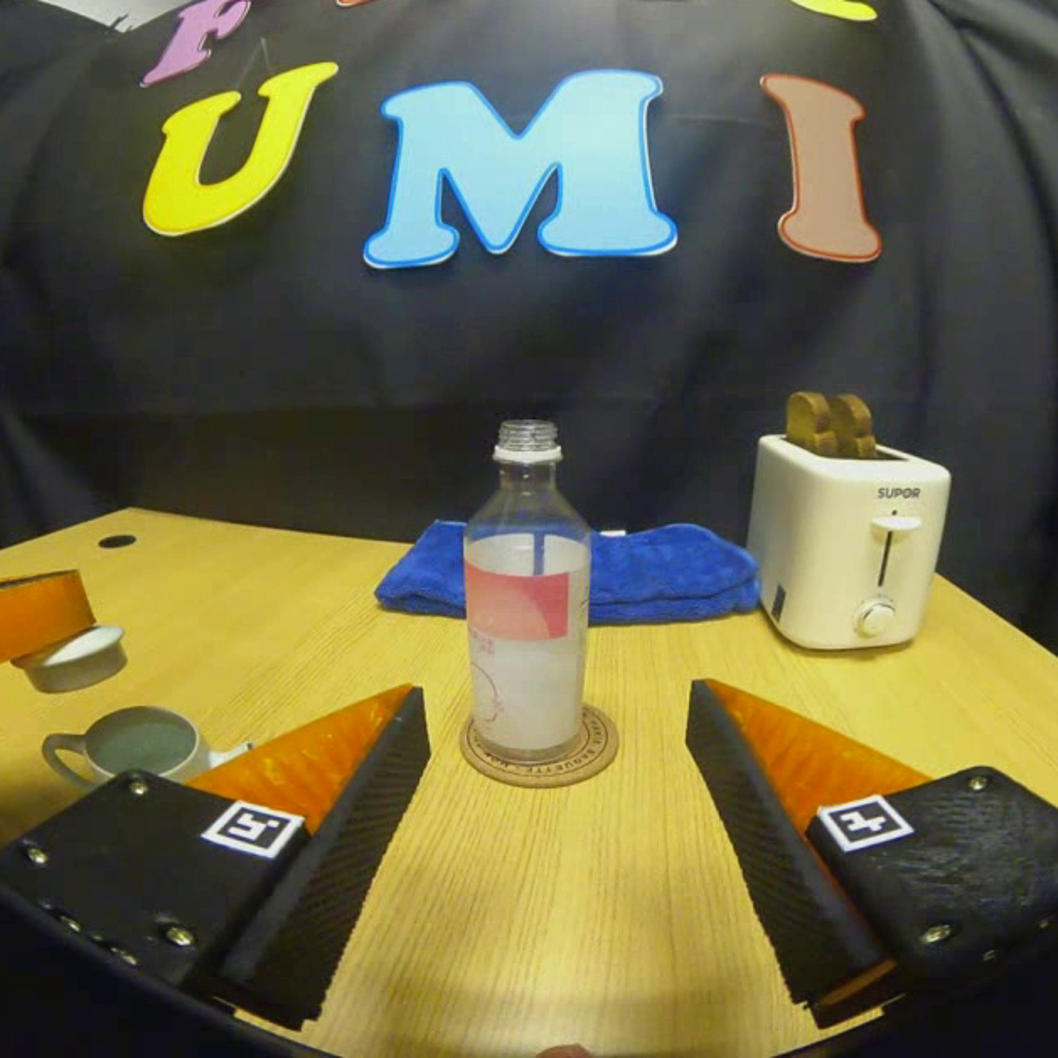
How far would I have to move to get from the bottle at pixel <528, 612> to the coaster at pixel <546, 772> in a straight line? -> about 0.108 m
Teleop here, how wide is the bottle at pixel <528, 612> so I can set the jaws? -> about 0.052 m
